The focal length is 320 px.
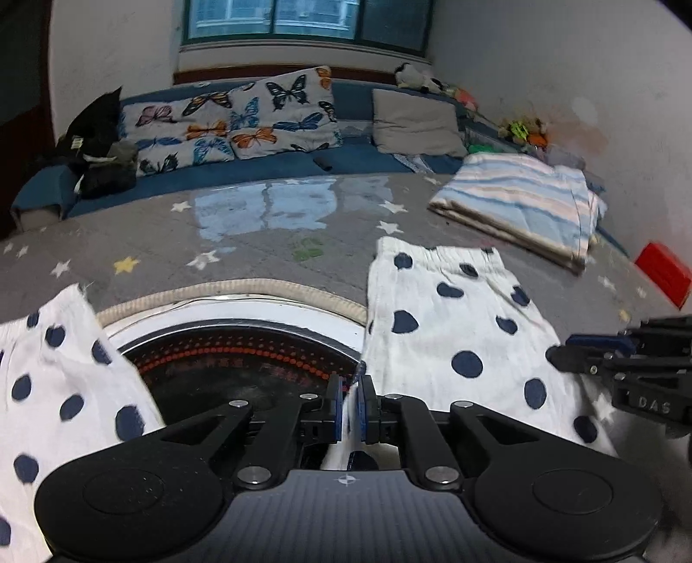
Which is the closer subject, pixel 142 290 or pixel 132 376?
pixel 132 376

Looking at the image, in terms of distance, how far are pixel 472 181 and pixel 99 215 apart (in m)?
0.487

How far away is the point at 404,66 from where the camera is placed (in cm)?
173.6

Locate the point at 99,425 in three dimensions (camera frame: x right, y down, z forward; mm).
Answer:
(-137, 66, 127)

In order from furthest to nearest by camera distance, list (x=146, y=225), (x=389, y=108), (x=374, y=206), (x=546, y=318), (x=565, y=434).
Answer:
(x=389, y=108) → (x=374, y=206) → (x=146, y=225) → (x=546, y=318) → (x=565, y=434)

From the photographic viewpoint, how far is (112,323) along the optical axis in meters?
0.184

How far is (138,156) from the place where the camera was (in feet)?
3.791

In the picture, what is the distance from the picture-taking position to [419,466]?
6.6 cm

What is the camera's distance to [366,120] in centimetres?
173.6

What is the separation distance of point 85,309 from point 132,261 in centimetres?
7.5

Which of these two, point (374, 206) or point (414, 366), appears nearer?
point (414, 366)

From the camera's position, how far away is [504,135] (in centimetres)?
168.1

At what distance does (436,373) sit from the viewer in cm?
18.2

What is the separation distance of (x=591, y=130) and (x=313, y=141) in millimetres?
1597

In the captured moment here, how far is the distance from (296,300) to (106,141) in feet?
4.917

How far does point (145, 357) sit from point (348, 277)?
0.523ft

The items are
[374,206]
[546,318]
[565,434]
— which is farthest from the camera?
[374,206]

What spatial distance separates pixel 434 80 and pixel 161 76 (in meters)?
1.784

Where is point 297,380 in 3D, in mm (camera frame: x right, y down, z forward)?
(-30, 44, 181)

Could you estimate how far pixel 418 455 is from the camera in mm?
71

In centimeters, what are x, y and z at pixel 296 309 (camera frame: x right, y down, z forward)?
(-3.6, 0.3, 22.1)

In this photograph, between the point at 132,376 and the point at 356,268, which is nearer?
the point at 132,376

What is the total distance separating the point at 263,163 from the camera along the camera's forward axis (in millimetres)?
1342
